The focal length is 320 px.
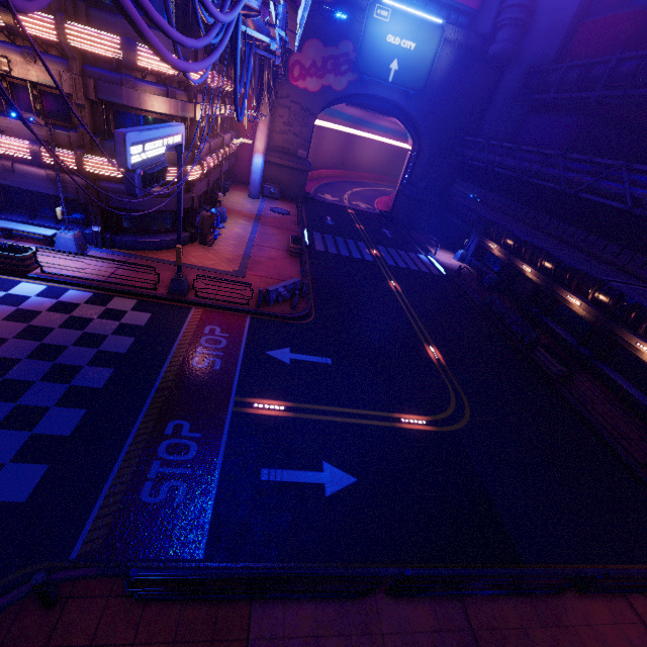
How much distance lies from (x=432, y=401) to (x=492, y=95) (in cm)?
3631

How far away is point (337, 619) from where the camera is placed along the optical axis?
689 cm

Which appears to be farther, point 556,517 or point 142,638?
point 556,517

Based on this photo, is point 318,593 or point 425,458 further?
point 425,458

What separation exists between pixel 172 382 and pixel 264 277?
9.55 metres

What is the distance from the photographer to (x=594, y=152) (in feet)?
92.4

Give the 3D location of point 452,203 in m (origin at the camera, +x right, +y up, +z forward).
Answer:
(14.90, 13.85, 37.41)

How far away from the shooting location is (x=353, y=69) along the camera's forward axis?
31750 millimetres

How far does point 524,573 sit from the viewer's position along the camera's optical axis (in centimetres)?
738

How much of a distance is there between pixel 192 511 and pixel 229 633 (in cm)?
269

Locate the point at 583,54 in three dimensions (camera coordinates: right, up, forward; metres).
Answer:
(22.36, 23.14, 27.78)

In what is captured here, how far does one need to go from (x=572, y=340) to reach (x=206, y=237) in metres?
24.5

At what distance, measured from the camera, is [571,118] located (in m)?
27.3

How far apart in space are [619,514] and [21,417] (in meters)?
19.3

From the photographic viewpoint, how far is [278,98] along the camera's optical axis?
107 ft

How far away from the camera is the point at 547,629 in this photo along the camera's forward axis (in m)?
7.68

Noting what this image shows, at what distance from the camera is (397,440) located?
11648 mm

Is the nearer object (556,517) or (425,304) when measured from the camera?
(556,517)

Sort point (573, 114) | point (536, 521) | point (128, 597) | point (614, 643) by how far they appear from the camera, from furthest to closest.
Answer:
point (573, 114), point (536, 521), point (614, 643), point (128, 597)

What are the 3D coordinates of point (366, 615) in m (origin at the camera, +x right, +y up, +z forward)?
(0.94, -6.37, 7.07)

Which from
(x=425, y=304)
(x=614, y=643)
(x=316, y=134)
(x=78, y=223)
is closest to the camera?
(x=614, y=643)

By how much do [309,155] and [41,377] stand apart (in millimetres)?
48924

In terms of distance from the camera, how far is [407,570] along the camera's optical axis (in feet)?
22.5
